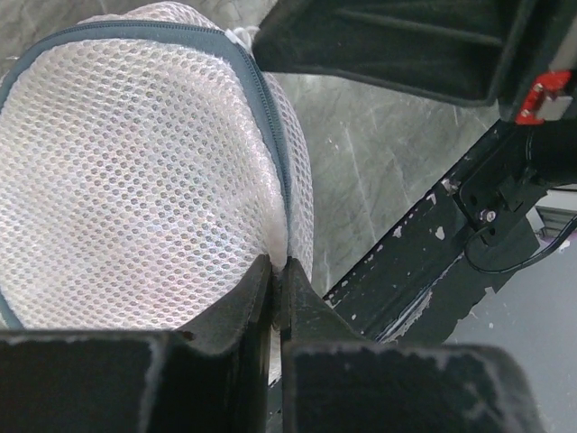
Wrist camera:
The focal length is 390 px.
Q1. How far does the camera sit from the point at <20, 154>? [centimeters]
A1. 15.8 centimeters

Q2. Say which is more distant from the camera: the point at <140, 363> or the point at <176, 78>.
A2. the point at <176, 78>

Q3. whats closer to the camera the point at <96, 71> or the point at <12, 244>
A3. the point at <96, 71>

